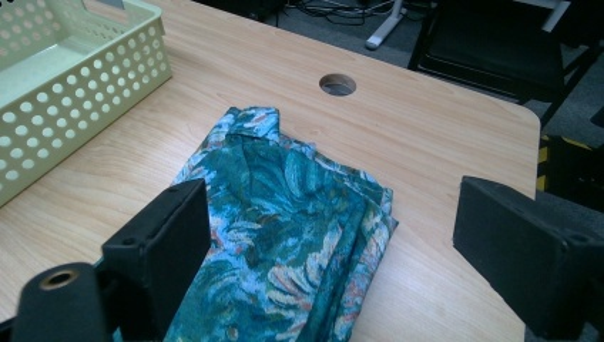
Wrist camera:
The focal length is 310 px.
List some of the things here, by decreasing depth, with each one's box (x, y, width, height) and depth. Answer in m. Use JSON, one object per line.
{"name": "black chair", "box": [407, 0, 197, 128], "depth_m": 0.947}
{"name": "light green plastic basket", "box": [0, 0, 171, 207], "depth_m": 0.280}
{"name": "teal floral folded shirt", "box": [165, 107, 232, 234], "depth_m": 0.262}

